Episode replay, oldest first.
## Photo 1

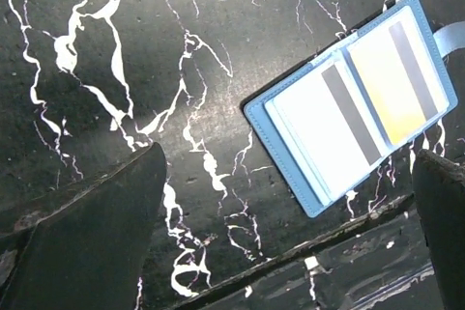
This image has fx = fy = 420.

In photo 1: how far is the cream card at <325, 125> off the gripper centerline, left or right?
Right by 26 mm.
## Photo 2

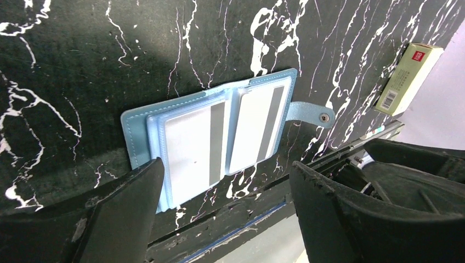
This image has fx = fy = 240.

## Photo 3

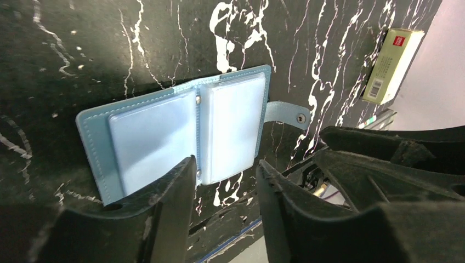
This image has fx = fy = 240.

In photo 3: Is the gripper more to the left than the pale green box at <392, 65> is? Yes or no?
Yes.
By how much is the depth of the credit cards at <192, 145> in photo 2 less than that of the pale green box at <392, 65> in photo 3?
177 mm.
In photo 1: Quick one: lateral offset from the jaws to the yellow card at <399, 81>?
Right by 84 mm.
